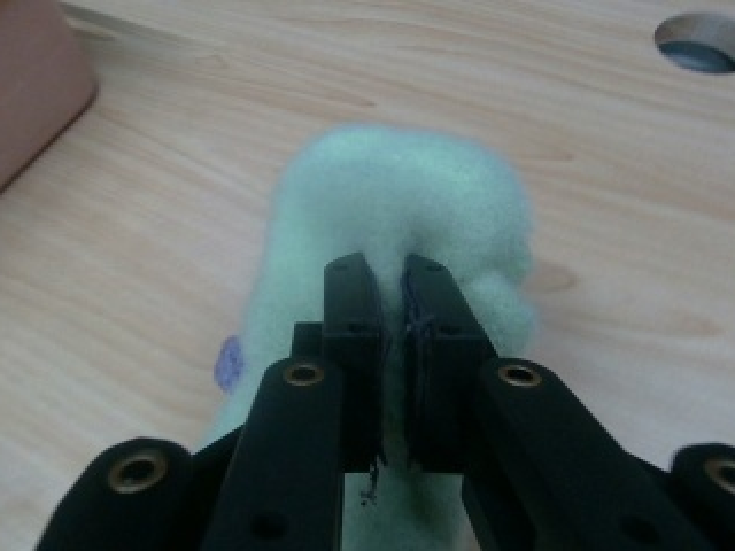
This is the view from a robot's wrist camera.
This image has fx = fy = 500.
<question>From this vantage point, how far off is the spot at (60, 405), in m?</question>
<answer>0.183 m</answer>
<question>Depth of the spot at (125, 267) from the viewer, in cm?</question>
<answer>21.3 cm</answer>
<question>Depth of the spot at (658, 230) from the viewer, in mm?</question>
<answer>213 mm</answer>
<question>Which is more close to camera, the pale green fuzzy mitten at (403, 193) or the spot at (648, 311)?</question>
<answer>the pale green fuzzy mitten at (403, 193)</answer>
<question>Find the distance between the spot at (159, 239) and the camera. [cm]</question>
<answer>22.0 cm</answer>
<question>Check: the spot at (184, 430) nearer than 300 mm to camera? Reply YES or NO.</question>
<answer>YES</answer>
